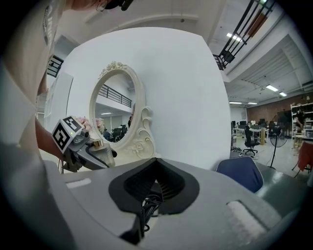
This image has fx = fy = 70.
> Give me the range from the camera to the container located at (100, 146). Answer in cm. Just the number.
17.3
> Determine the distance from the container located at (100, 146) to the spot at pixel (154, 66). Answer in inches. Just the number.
22.4
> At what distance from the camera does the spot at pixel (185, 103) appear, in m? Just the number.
0.432
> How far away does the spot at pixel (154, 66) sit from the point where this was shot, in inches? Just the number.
17.7
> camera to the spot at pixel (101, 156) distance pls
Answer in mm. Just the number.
156
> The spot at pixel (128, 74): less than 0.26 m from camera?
No
